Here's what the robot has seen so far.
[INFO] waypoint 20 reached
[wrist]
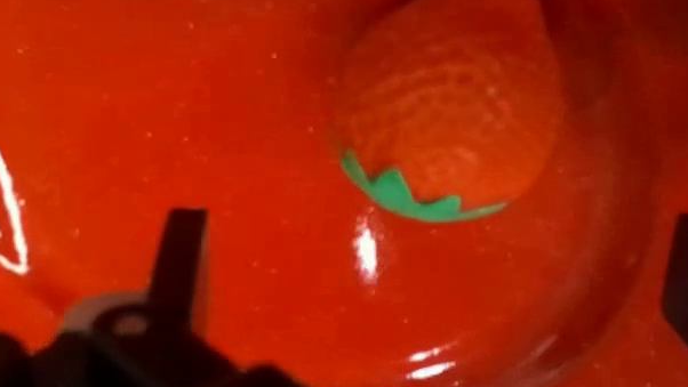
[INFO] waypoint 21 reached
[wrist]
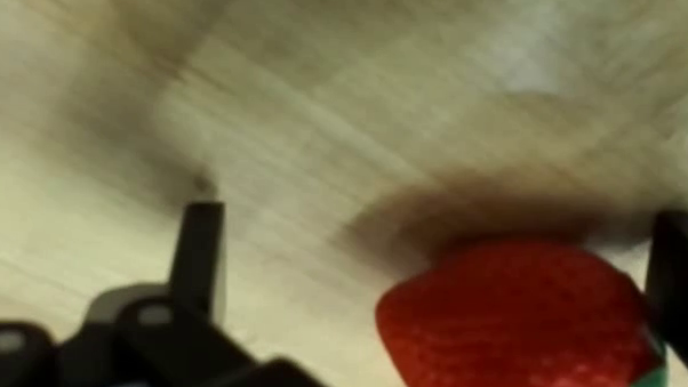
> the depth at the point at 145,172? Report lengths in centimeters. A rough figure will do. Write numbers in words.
fifteen centimetres
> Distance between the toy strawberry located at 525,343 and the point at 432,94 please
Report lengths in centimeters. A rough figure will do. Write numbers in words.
five centimetres
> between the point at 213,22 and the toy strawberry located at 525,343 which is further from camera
the toy strawberry located at 525,343
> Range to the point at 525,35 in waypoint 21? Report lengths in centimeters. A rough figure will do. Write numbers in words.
twelve centimetres
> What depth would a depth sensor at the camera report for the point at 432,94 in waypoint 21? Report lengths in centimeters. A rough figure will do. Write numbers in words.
thirteen centimetres
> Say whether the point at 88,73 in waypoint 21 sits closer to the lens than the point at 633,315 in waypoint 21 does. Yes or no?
yes
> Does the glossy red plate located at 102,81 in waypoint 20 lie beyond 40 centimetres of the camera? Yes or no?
no
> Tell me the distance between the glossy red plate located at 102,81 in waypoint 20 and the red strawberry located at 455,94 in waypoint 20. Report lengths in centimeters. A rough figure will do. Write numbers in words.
ten centimetres
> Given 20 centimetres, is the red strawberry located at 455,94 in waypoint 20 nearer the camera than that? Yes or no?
yes
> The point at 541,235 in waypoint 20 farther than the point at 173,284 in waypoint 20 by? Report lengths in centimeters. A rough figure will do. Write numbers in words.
eight centimetres
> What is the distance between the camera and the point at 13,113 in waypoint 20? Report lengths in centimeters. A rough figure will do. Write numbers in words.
twenty-three centimetres
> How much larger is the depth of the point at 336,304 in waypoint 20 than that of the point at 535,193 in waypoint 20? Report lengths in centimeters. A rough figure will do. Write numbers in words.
four centimetres
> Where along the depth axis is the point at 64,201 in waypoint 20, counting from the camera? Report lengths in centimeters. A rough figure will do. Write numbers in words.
twenty-four centimetres
